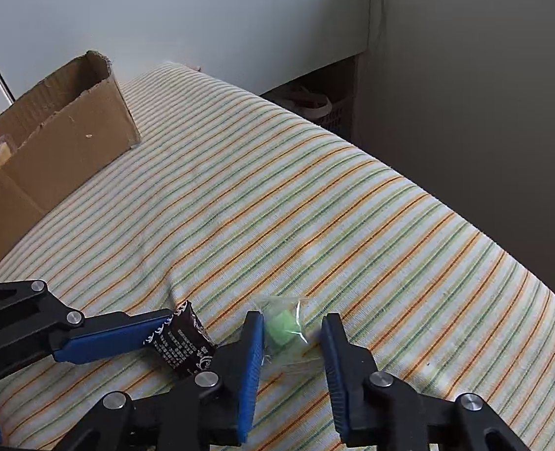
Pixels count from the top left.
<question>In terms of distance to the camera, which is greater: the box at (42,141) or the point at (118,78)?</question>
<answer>the point at (118,78)</answer>
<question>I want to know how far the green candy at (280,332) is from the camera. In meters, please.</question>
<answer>0.114 m</answer>
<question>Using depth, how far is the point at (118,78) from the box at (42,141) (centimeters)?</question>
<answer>20.9 cm</answer>
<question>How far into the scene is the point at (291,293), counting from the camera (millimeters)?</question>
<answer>130 mm</answer>
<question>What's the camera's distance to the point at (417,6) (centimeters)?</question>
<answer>39.1 cm</answer>
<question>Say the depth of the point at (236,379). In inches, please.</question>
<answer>3.1 in</answer>
